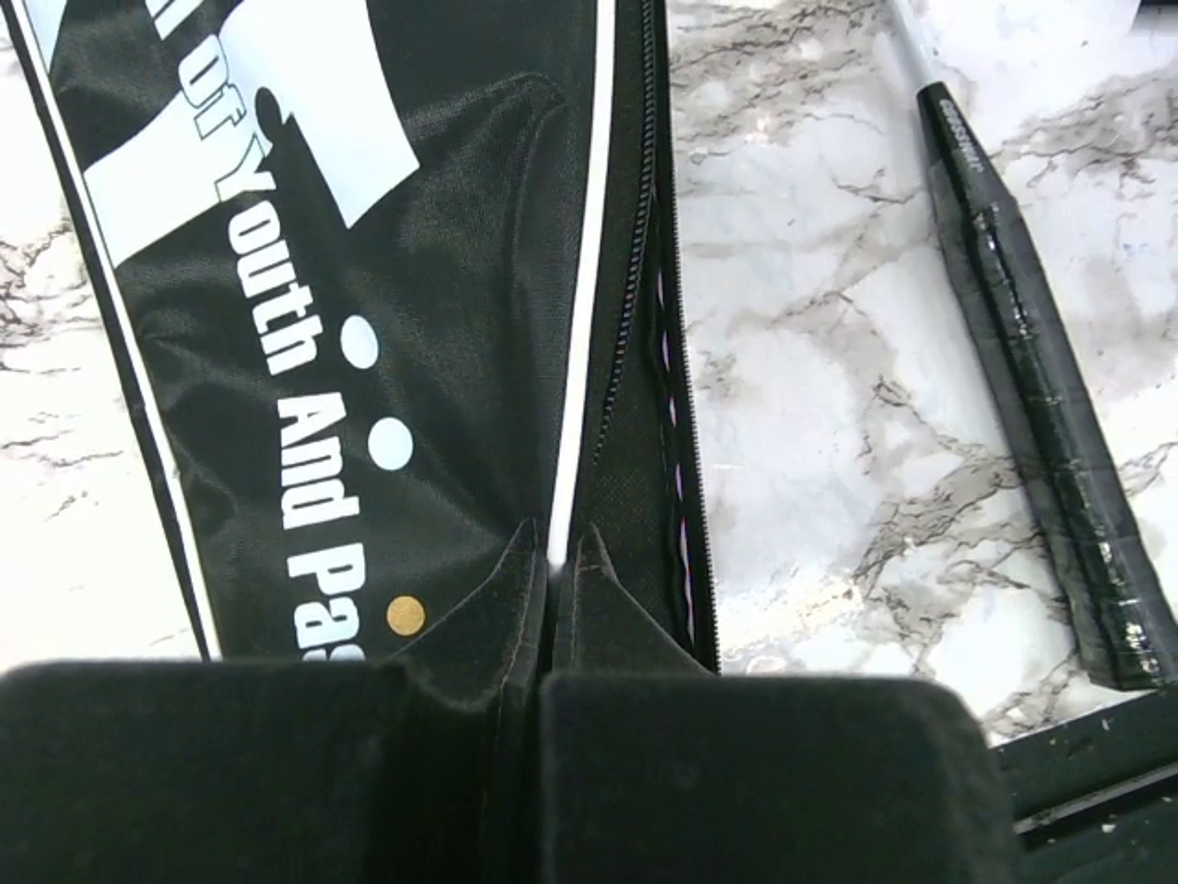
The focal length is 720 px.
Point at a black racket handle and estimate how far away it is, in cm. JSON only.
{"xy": [1123, 617], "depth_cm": 22.5}
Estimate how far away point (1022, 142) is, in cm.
26.2
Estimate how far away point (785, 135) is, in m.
0.25
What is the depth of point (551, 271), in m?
0.14
